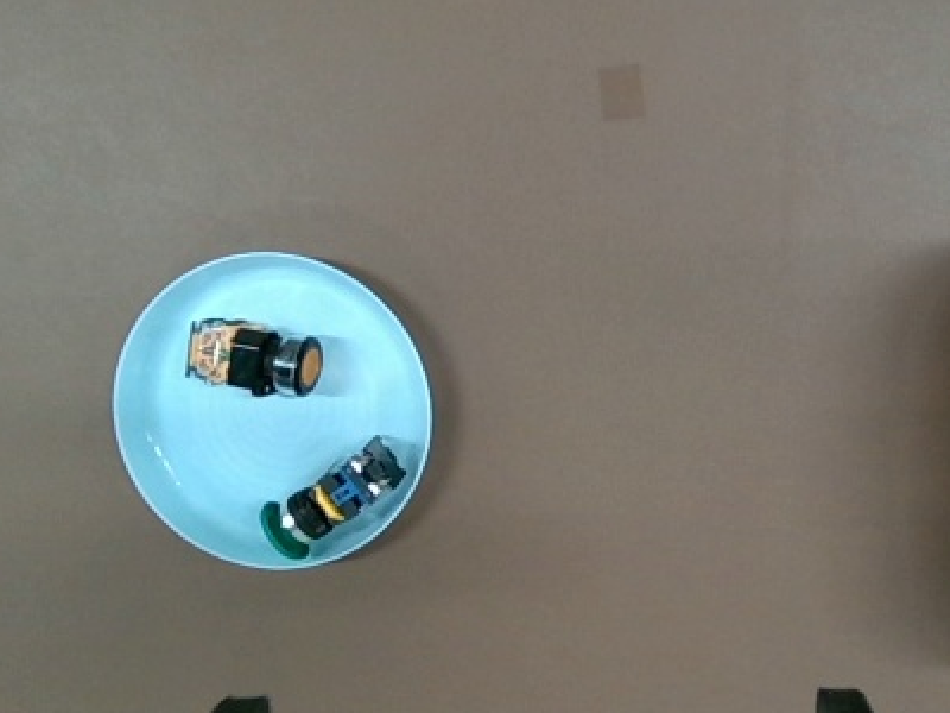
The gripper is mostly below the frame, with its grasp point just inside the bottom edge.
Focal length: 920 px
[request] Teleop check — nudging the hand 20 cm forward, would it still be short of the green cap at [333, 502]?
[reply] yes
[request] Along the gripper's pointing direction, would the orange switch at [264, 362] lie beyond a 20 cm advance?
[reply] yes
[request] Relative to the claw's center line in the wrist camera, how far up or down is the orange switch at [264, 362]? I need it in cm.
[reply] 3.2 cm up
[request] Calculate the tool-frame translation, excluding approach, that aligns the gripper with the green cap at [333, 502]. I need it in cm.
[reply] 14.4 cm left, 4.7 cm down
